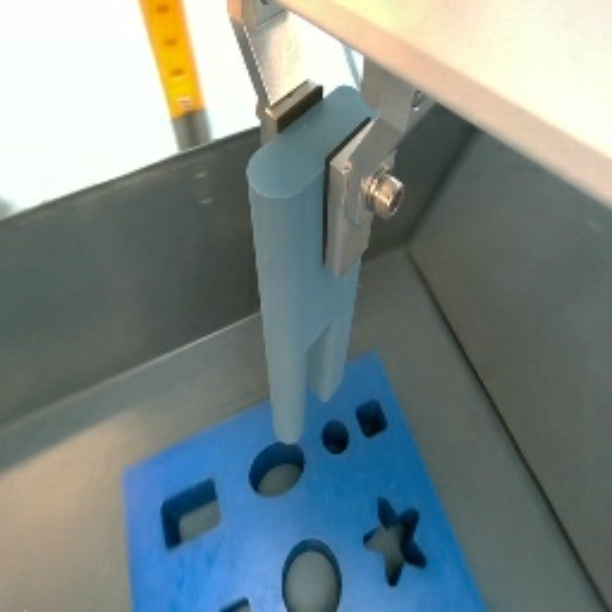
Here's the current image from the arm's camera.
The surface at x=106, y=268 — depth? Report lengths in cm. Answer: 33.5cm.
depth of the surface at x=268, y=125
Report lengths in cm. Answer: 12.5cm.
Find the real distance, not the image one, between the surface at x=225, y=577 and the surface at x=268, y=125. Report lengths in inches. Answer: 9.6in.
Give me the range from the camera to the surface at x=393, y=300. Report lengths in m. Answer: 0.426m.
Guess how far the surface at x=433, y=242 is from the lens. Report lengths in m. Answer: 0.429m.
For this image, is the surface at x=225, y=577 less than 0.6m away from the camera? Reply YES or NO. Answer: YES.
